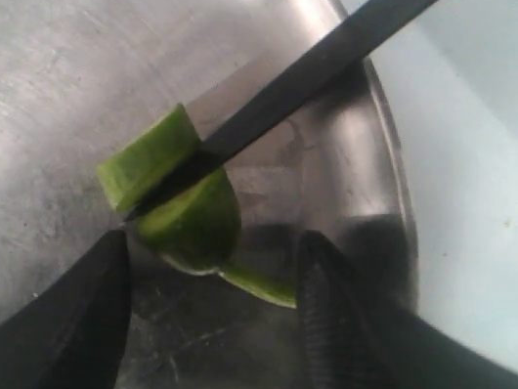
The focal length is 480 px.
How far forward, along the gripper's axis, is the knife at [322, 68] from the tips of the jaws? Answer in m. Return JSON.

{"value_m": 0.041}

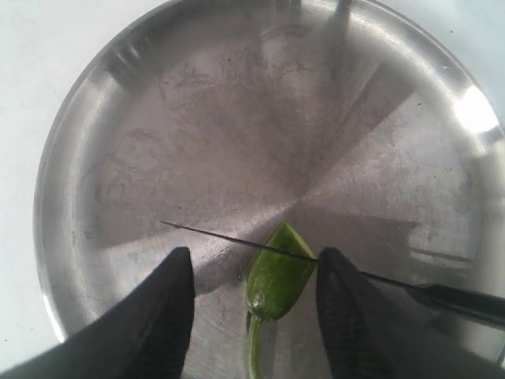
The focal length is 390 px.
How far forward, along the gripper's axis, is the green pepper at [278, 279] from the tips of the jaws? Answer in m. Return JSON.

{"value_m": 0.039}

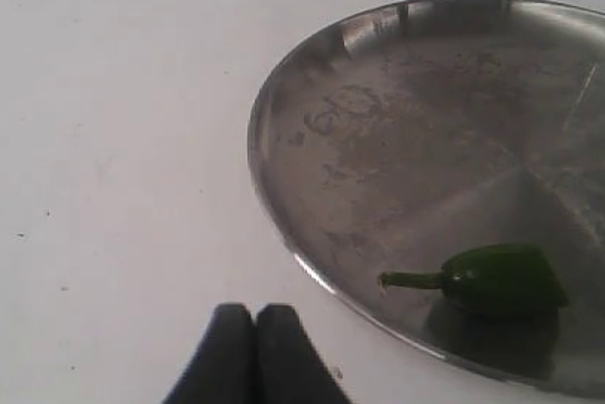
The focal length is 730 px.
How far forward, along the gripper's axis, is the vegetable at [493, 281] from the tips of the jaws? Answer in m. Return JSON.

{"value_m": 0.134}

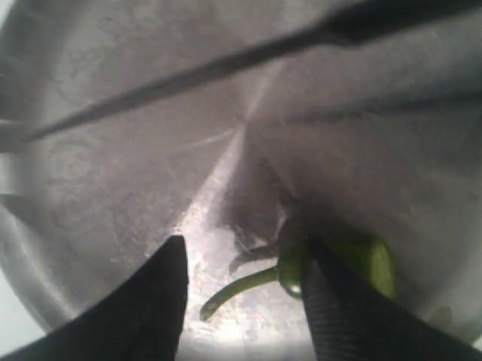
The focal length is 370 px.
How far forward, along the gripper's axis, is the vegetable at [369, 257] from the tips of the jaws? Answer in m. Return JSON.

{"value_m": 0.028}

